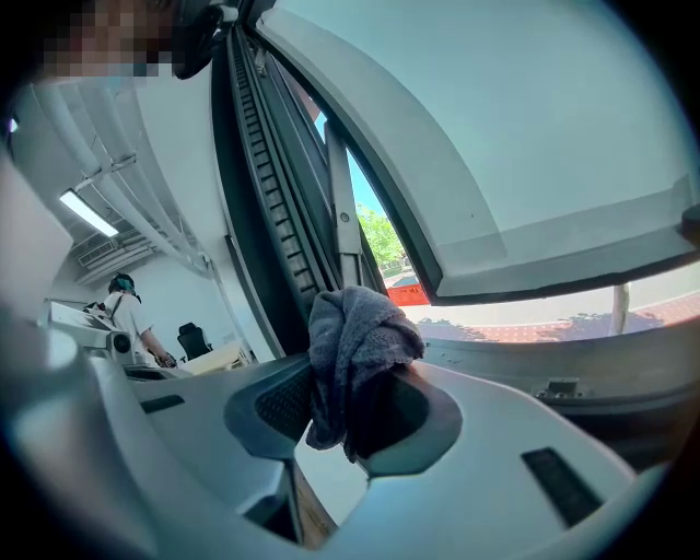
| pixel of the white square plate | No white square plate in this image. |
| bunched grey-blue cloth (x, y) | x=356, y=338 |
